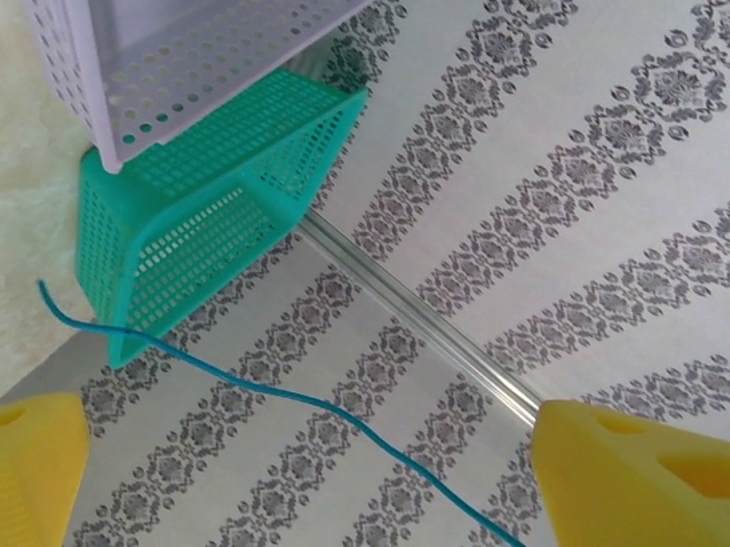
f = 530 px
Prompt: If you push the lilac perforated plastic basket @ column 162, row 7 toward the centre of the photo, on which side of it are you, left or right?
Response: Left.

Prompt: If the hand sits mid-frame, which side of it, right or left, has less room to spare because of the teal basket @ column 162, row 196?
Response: Left.

